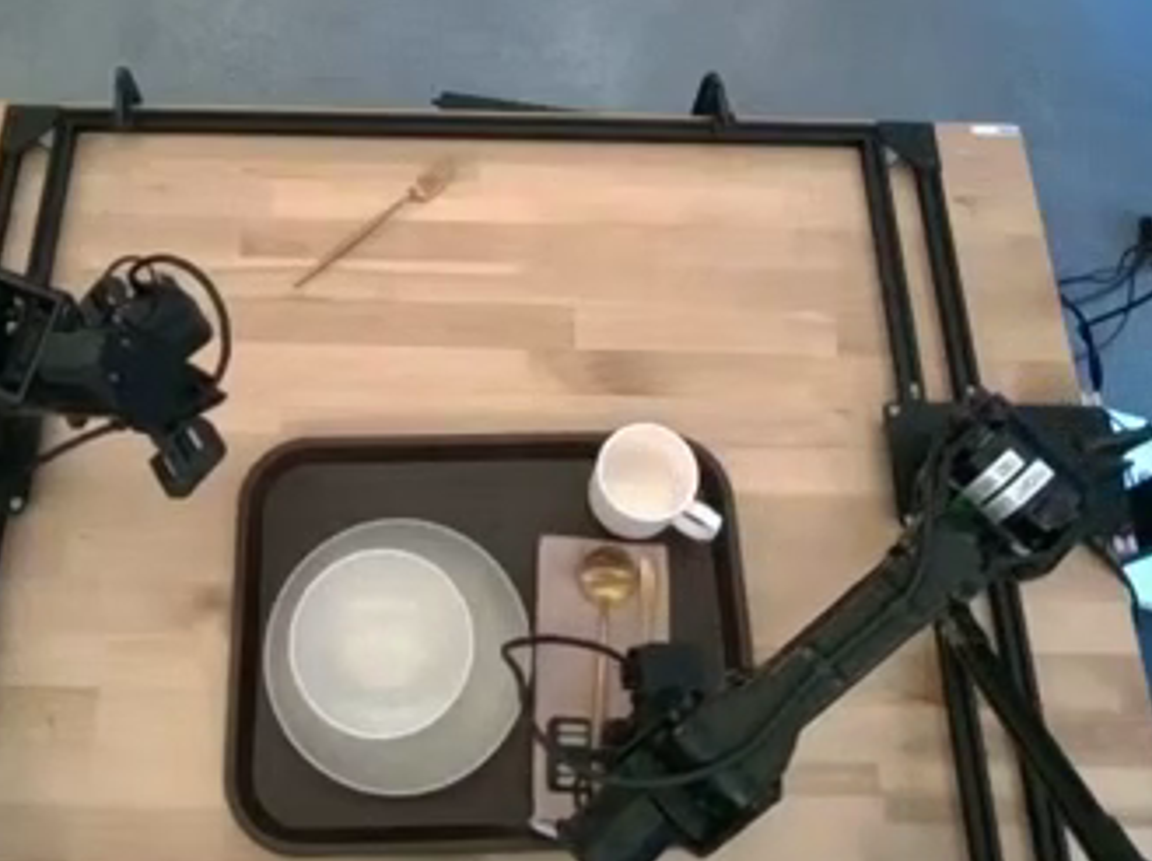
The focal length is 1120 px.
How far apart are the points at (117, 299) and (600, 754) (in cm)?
50.9
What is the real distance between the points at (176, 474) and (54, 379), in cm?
12.6
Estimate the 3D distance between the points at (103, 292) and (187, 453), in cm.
15.2
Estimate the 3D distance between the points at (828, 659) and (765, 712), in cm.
5.2
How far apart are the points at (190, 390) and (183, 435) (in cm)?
5.3
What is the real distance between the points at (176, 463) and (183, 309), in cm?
10.9
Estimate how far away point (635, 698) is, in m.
0.852
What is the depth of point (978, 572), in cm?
64.1
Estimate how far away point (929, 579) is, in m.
0.645
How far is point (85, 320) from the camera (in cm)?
85.2
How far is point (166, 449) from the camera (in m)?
0.793
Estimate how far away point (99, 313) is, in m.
0.845
